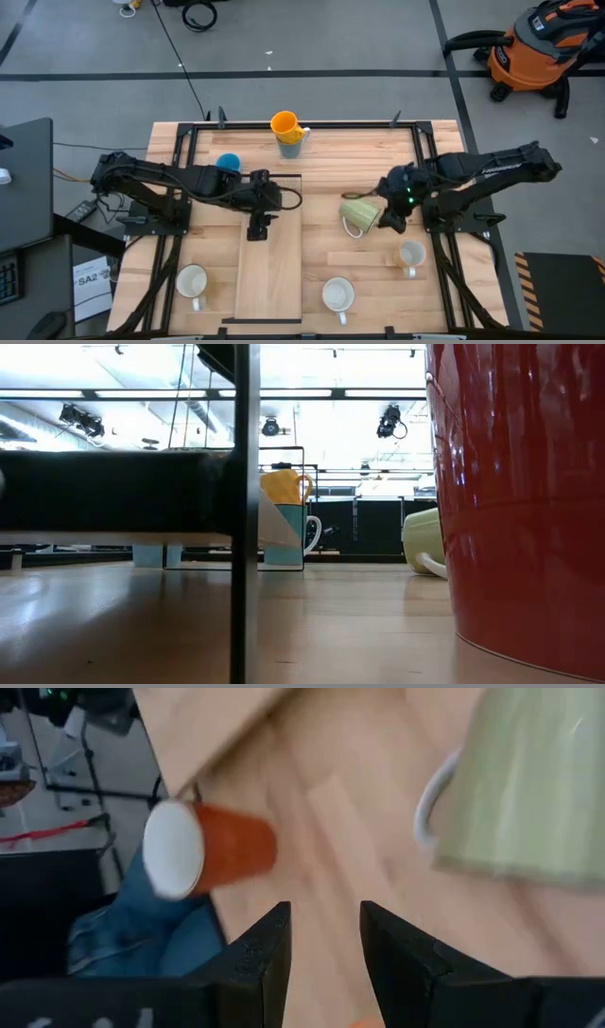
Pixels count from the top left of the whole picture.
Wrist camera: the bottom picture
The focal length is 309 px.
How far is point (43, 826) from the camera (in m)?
2.117
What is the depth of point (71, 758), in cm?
209.3
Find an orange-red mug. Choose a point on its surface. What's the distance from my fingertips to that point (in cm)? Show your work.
Where the fingertips would meet: at (330, 912), depth: about 10.9 cm
Orange-red mug: at (222, 850), depth: about 27.9 cm
Ahead = object depth - fingertip depth = 27.9 - 10.9 = 17.0 cm
Right of the fingertips: about -8.1 cm
Down from the fingertips: about -2.7 cm
Distance = sqrt(ahead^2 + right^2 + down^2) = sqrt(17.0^2 + (-8.1)^2 + (-2.7)^2) = 19.0 cm
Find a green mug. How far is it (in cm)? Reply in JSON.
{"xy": [529, 792], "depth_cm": 16.3}
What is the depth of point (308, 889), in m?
0.340
